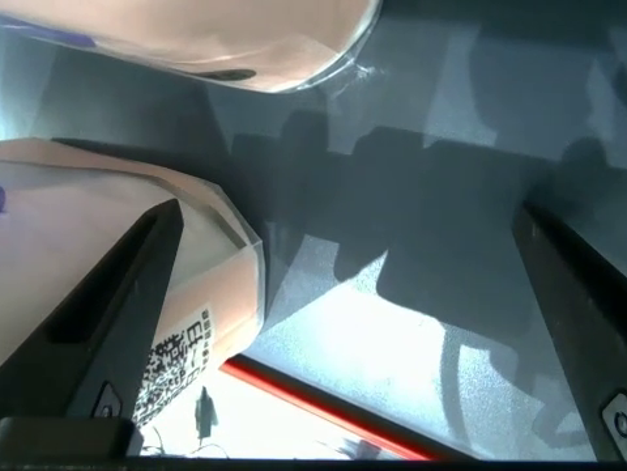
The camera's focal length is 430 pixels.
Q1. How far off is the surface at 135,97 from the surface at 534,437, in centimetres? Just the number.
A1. 20.1

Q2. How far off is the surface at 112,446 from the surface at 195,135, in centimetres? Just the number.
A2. 13.5

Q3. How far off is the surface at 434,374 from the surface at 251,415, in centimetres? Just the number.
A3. 8.4

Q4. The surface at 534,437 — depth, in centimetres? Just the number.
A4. 14.9

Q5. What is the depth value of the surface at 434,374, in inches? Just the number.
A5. 6.3

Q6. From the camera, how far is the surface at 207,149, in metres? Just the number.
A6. 0.173

